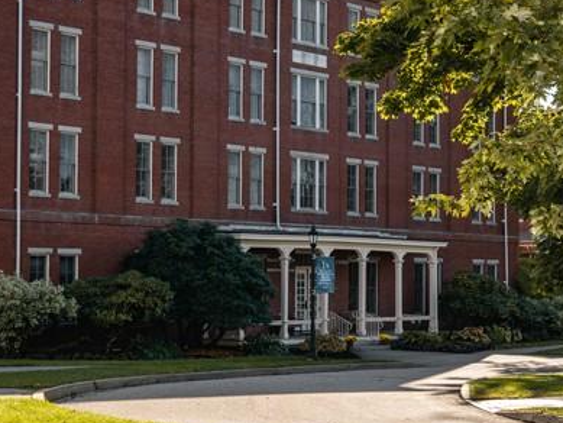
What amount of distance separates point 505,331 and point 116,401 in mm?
26468

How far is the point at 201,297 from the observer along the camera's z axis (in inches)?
1489

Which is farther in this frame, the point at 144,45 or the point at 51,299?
the point at 144,45

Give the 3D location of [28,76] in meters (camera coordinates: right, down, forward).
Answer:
(-8.00, -4.29, 38.38)

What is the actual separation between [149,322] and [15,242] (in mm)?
4818

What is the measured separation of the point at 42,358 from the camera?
113ft

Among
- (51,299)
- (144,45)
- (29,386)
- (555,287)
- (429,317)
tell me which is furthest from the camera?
(429,317)

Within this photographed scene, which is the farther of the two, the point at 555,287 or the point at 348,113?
the point at 348,113

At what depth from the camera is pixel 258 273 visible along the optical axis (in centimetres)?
3893

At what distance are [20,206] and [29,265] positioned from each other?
1.90 m

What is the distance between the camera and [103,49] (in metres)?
40.4

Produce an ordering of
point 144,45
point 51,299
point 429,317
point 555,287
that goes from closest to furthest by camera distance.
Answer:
point 555,287
point 51,299
point 144,45
point 429,317

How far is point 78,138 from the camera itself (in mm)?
39749

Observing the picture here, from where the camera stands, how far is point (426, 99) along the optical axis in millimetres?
18994

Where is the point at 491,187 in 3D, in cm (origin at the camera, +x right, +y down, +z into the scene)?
(201, -23, 1113)

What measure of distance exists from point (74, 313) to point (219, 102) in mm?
11778

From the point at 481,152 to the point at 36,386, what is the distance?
14704 millimetres

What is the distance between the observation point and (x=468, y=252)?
2117 inches

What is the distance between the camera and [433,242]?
1955 inches

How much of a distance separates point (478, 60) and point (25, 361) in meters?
19.7

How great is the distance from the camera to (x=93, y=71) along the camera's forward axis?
40.2 metres

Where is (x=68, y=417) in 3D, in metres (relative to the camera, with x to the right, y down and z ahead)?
(-2.69, 2.62, 15.17)

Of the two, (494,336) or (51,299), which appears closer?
(51,299)
